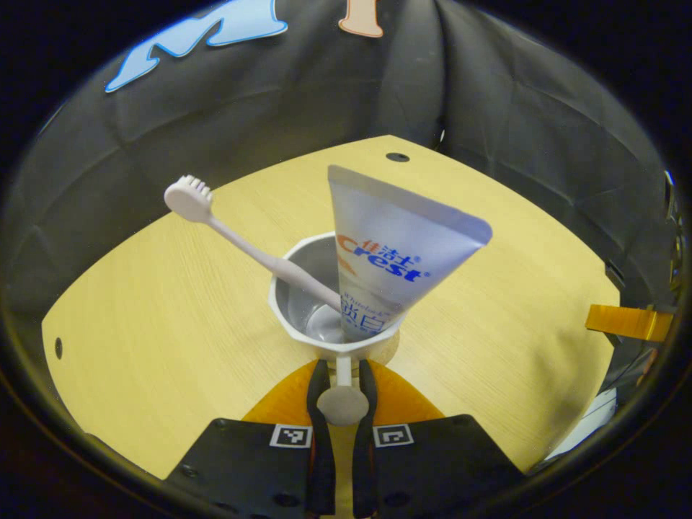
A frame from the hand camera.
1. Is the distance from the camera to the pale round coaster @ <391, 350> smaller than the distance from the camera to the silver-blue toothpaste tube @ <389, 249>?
no
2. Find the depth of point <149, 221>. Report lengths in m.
0.361 m
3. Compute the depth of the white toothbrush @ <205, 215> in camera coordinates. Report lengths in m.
0.084 m
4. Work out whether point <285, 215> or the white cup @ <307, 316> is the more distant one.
point <285, 215>
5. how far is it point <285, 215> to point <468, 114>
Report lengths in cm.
72.8 cm
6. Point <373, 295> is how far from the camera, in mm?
86 mm
